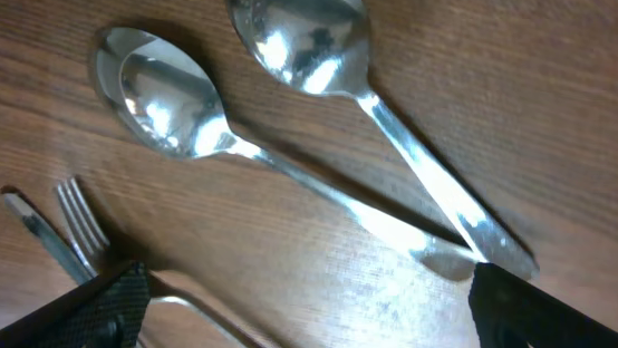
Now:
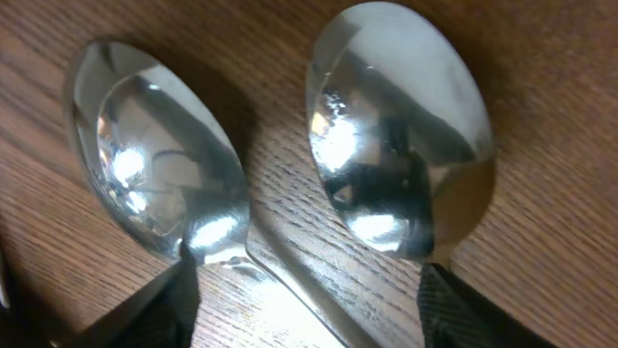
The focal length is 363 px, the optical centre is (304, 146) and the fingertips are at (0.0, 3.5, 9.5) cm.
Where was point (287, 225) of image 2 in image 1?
[263, 115]
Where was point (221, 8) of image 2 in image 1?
out of view
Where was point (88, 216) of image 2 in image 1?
[135, 161]
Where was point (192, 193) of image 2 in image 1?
[196, 117]
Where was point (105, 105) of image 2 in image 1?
[121, 79]
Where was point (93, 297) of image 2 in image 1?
[161, 223]
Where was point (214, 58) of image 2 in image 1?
[167, 15]
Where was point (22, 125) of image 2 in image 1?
[76, 110]
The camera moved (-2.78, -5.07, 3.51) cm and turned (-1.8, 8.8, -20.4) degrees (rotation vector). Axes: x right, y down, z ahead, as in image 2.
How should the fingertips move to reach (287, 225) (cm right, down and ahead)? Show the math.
Match in image 1: (263, 115)
Lens distortion: small
Without the rotation = (263, 115) rotated by (1.8, -8.8, 20.4) degrees = (222, 80)
Disparity in y = 80 - 225 = -145 px
Pixels from centre = 80 - 146 = -66 px
Depth = (focal length · move down - pixels from centre · move ahead) / disparity = (363 · (-5.07) - (-66) · 3.51) / (-145) = (-1840.41 - (-231.66)) / (-145) = -1608.75 / (-145) = 11.1 cm
Right of the camera = (x - centre x) · depth / focal length = (287 - 304) · 11.1 / 363 = -0.5 cm
Down from the camera = (y - centre y) · depth / focal length = (225 - 146) · 11.1 / 363 = 2.4 cm
From the fingertips = (right, down, depth) - fingertips = (-0.5, 2.4, 11.1) - (0.0, 3.5, 9.5) = (-0.5, -1.1, 1.6) cm
Between the fingers? no
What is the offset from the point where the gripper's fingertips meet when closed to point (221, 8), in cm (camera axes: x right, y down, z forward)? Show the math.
Match in image 1: out of view, so can't triangulate
Depth by eye ≈ 8.9 cm
Right of the camera = (x - centre x) · depth / focal length = (221 - 304) · 8.9 / 363 = -2.0 cm
Down from the camera = (y - centre y) · depth / focal length = (8 - 146) · 8.9 / 363 = -3.4 cm
From the fingertips = (right, down, depth) - fingertips = (-2.0, -3.4, 8.9) - (0.0, 3.5, 9.5) = (-2.0, -6.9, -0.6) cm
Between the fingers? no
